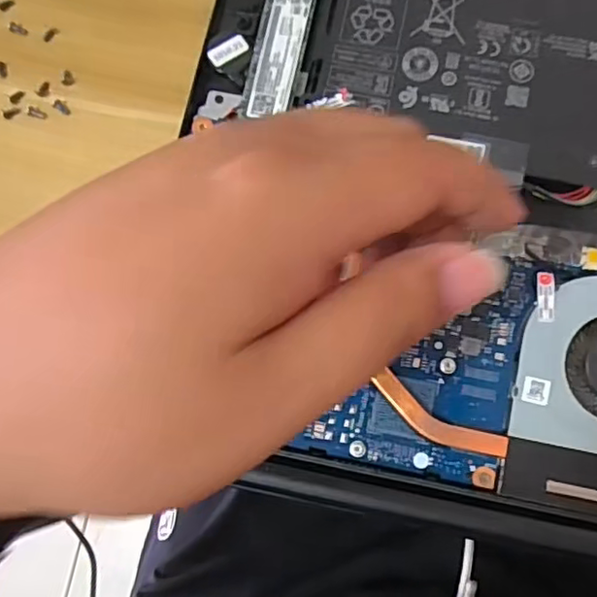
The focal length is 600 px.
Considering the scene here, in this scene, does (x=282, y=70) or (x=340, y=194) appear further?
(x=282, y=70)

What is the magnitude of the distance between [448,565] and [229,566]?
0.431ft

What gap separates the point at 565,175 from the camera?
0.24 meters

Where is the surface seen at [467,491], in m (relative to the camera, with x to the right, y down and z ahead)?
(0.066, 0.075, 0.227)

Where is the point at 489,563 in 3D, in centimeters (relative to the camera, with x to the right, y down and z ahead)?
(11.7, 16.2, 35.7)

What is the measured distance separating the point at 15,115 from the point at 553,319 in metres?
0.25

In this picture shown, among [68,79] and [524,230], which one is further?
[68,79]

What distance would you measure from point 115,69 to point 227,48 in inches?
2.11

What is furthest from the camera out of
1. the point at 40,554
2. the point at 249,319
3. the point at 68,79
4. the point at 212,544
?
the point at 40,554

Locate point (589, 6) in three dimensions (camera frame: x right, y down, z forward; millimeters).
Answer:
(128, -128, 253)

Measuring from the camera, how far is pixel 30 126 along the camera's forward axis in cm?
28.3

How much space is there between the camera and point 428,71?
0.25 m

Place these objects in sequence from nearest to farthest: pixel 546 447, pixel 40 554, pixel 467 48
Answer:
pixel 546 447 < pixel 467 48 < pixel 40 554

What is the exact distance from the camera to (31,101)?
284 millimetres

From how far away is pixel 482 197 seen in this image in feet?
0.52

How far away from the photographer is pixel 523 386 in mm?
231

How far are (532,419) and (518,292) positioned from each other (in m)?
0.05

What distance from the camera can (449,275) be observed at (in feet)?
0.46

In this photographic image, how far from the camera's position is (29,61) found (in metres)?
0.29

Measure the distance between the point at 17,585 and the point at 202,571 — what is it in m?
0.21

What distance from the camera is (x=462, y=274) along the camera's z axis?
14.1cm

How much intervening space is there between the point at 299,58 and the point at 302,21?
0.02m

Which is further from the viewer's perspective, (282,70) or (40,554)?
(40,554)
